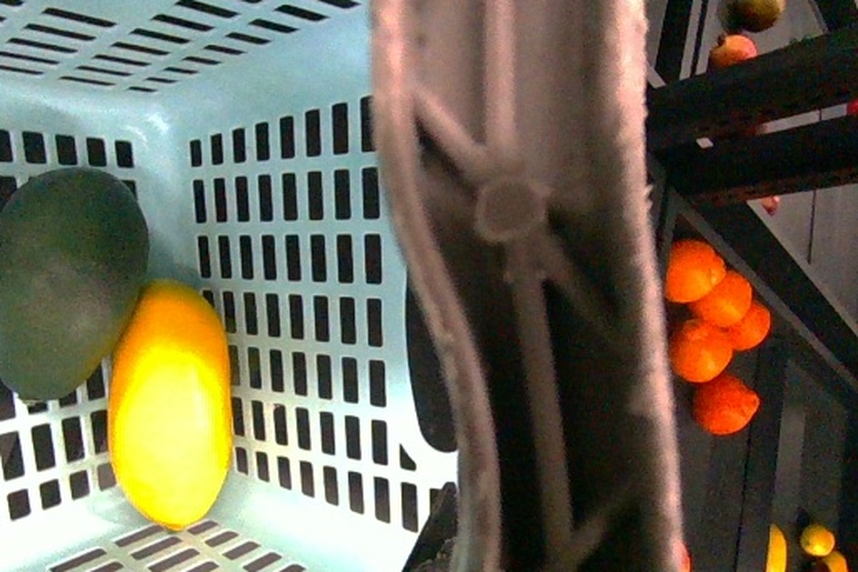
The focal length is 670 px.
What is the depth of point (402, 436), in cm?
28.5
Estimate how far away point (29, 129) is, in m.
0.276
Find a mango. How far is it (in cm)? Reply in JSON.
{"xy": [170, 407], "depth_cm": 29.0}
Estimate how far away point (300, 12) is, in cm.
22.4
